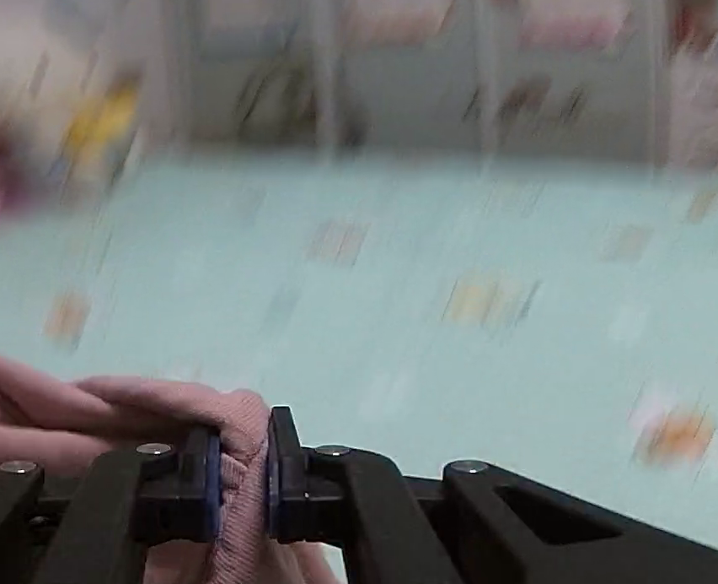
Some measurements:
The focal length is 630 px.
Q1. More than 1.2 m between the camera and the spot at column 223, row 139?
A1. Yes

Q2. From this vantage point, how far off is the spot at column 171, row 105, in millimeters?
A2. 2749

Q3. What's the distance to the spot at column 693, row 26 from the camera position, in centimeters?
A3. 221.8

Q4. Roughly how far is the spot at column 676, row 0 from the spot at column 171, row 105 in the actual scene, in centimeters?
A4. 229.4

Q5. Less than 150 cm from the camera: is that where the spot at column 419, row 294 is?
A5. Yes

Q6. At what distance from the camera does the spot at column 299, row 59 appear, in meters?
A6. 2.574

